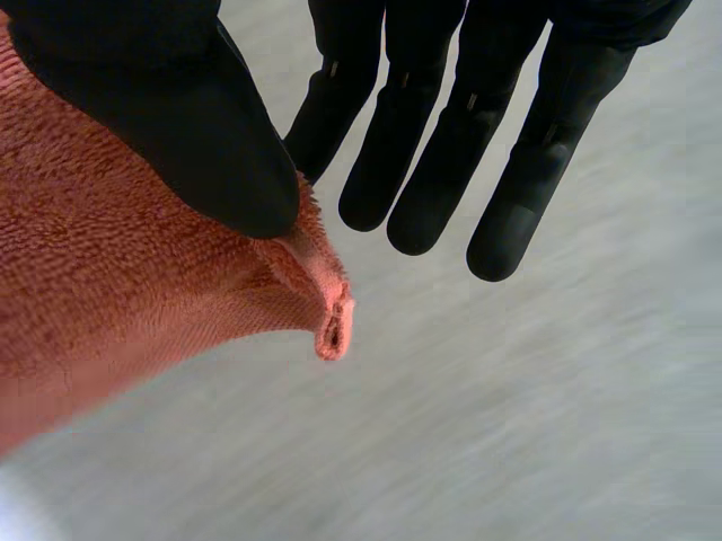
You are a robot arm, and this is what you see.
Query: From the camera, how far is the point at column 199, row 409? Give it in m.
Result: 0.547 m
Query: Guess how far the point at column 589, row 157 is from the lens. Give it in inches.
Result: 24.7 in
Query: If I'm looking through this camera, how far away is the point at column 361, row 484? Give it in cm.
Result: 59.1 cm
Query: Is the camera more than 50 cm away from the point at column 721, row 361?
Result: yes
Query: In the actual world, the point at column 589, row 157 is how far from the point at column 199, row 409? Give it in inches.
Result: 24.7 in
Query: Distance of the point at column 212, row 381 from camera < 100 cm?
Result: yes
